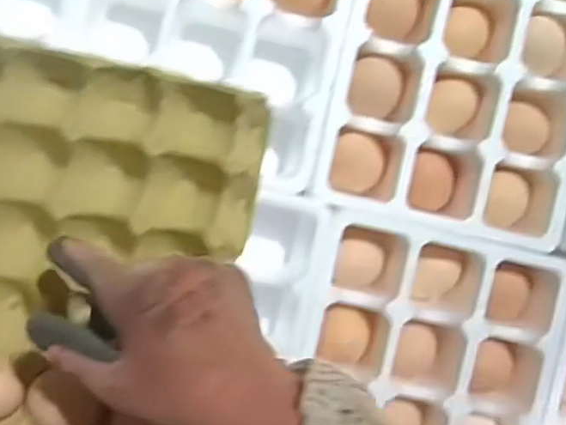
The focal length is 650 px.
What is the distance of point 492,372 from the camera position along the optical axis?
1.741 feet

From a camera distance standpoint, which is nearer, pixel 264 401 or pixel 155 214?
pixel 264 401

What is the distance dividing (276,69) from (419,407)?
0.29m

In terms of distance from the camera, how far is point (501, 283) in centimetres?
54.2

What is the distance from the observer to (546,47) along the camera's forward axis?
53.2cm

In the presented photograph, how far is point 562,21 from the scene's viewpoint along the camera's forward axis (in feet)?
1.71

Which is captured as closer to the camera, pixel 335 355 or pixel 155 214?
pixel 155 214

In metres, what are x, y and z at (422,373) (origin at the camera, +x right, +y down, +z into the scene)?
(0.109, 0.126, 0.524)

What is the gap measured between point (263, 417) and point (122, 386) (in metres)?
0.07

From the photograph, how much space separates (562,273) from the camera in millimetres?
498

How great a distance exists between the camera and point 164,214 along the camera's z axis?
1.330ft

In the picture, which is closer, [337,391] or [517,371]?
[337,391]

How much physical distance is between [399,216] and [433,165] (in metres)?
0.07

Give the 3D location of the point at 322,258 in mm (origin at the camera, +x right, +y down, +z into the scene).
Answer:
(27, 32, 462)

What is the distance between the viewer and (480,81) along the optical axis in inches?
19.69

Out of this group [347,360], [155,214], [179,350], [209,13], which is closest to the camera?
[179,350]

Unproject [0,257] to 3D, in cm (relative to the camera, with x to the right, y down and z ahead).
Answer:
(-18.5, 2.9, 41.2)

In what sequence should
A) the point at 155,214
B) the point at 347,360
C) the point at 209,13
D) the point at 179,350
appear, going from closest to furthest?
the point at 179,350 → the point at 155,214 → the point at 209,13 → the point at 347,360

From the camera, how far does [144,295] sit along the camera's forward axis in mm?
288

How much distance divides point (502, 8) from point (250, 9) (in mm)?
186

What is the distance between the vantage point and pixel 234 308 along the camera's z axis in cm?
31.4

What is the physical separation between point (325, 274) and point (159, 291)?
0.627 feet

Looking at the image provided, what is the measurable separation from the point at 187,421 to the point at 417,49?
0.31 meters
